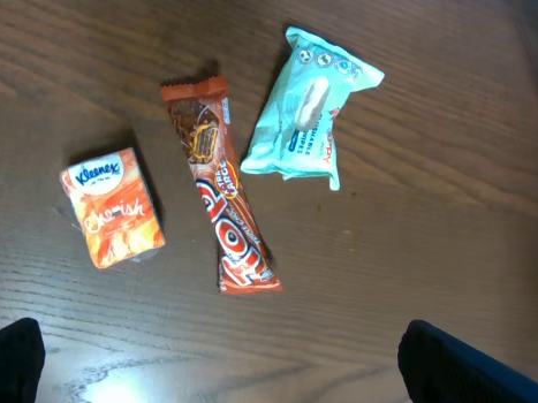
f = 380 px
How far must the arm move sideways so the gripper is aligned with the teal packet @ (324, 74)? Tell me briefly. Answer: Something like 3.1 in to the right.
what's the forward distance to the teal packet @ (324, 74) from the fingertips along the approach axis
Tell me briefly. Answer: Estimated 9.0 in.
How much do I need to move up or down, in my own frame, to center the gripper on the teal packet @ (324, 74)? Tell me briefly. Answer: 1.5 in up.
